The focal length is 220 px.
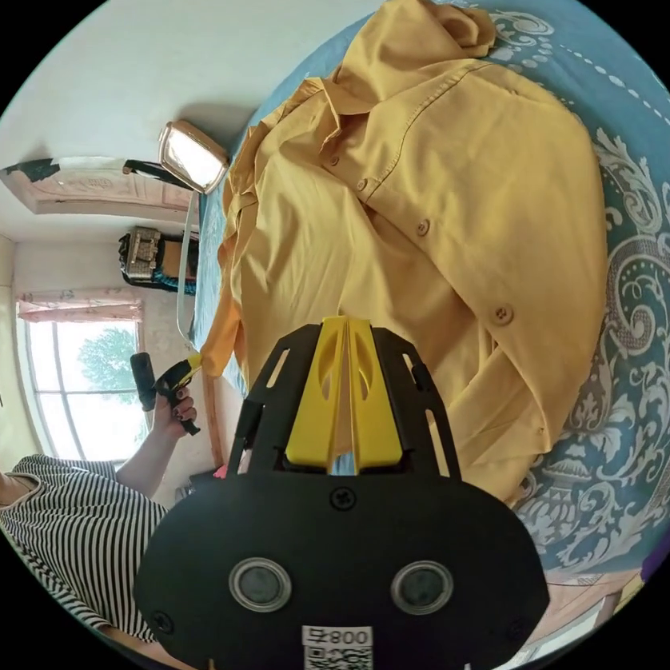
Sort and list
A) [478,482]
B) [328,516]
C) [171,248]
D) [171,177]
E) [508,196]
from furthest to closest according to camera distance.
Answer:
[171,248] > [171,177] > [478,482] > [508,196] > [328,516]

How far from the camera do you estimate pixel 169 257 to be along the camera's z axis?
2176 mm

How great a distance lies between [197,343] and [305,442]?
1361mm

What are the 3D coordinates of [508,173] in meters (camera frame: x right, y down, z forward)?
(0.150, -0.139, 0.125)

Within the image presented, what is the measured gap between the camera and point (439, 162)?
17.5 centimetres

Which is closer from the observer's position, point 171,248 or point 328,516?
point 328,516

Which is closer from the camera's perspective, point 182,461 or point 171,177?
point 171,177

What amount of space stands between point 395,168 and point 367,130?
0.323ft

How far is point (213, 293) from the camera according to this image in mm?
890

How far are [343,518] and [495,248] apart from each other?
203 mm

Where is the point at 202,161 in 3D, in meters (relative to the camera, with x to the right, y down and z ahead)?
(-0.683, -0.861, 0.805)

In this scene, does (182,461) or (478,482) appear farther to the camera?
(182,461)

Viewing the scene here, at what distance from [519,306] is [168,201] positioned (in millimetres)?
2597

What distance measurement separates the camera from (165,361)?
2930 millimetres

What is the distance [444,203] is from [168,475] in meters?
4.818

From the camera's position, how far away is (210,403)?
347.1 centimetres

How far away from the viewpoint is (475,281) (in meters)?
0.162

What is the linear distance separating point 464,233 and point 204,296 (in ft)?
3.868

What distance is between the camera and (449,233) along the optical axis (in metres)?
0.179

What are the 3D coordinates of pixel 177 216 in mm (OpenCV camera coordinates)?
(-1701, -1230, 1837)

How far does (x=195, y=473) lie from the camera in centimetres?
316.0

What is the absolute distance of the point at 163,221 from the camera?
70.01 inches

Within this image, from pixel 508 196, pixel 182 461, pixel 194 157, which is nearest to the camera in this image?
pixel 508 196
